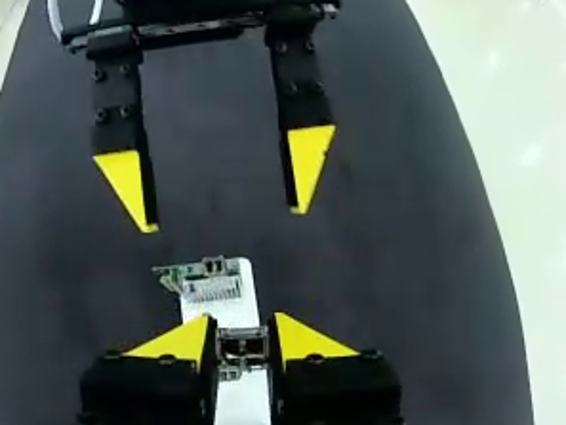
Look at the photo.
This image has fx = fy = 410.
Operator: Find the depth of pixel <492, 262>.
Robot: Roughly 451 mm.
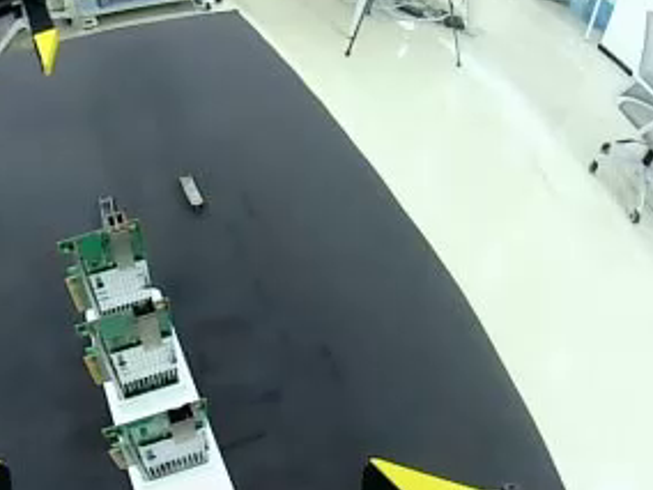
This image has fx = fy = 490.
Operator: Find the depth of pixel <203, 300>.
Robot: Roughly 475 mm.
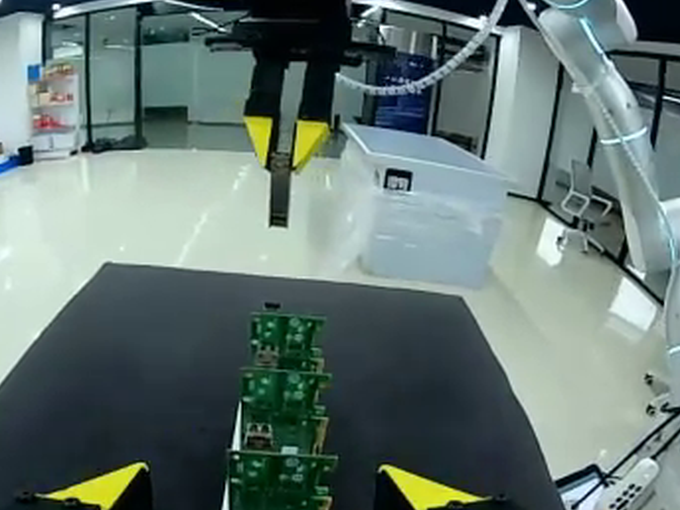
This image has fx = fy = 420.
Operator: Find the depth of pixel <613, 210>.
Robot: Roughly 4443 mm.
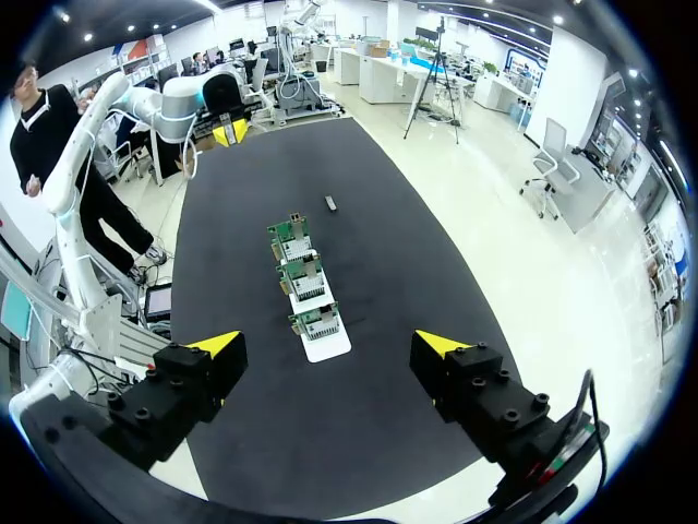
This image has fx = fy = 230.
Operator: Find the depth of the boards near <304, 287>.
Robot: Roughly 381 mm.
